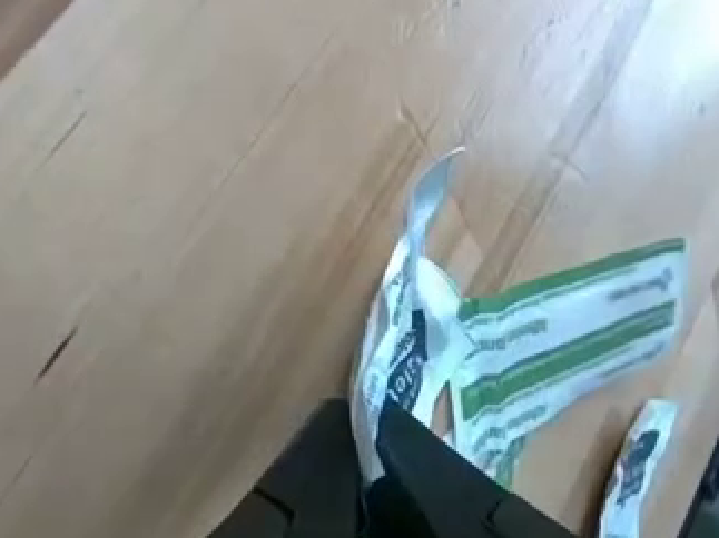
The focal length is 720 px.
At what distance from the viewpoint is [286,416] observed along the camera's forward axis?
0.124 metres

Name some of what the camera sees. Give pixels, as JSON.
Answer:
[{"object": "white printed packet", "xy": [399, 361]}, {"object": "green strip", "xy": [550, 341]}]

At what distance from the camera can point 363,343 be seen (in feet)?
0.427

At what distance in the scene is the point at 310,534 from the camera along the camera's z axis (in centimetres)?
6.3

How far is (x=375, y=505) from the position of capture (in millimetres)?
84

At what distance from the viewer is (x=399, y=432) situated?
0.293 ft

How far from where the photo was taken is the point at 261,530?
0.063m

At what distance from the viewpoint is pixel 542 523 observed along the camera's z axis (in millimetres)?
68

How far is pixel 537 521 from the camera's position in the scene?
0.068 meters
